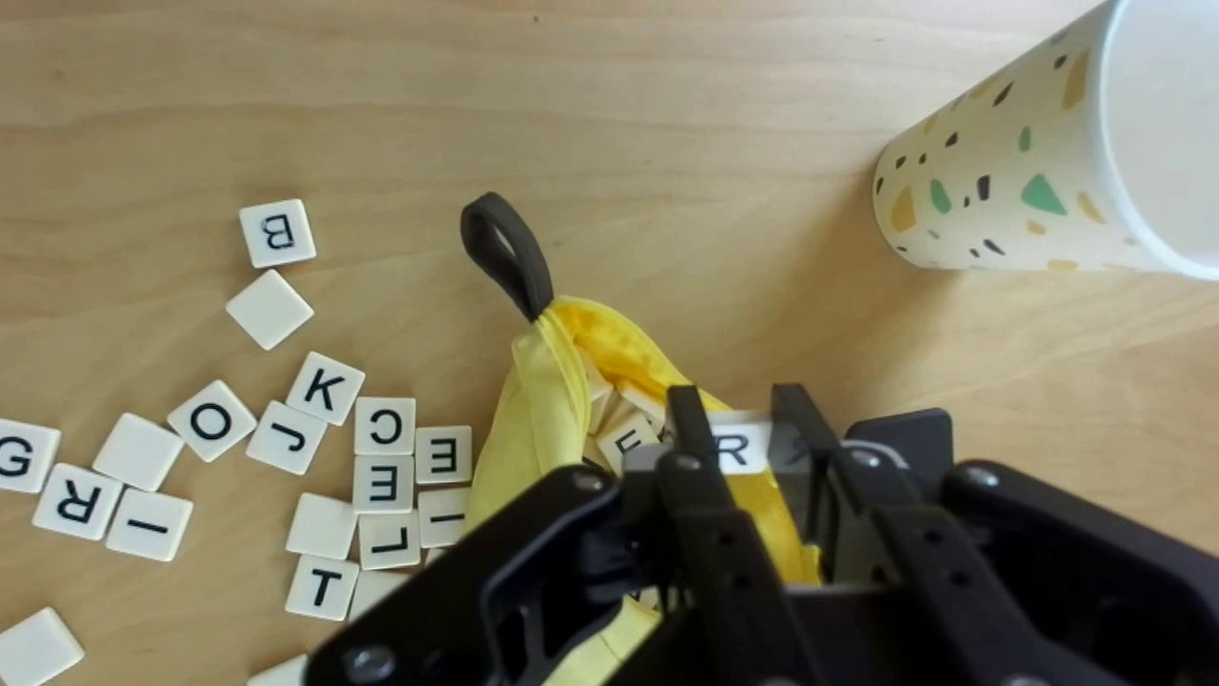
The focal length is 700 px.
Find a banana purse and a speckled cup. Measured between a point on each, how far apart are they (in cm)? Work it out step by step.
Banana purse: at (529, 409), depth ~ 20.5 cm
Speckled cup: at (1019, 172), depth ~ 20.2 cm
Offset across the image ~ 15.7 cm
Depth offset = 20.5 - 20.2 = 0.3 cm
Straight-line distance = sqrt(offset across the image**2 + depth offset**2) = sqrt(15.7**2 + 0.3**2) = 15.7 cm
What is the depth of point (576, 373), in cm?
20.3
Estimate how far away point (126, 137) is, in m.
0.215
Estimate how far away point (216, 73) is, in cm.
22.1
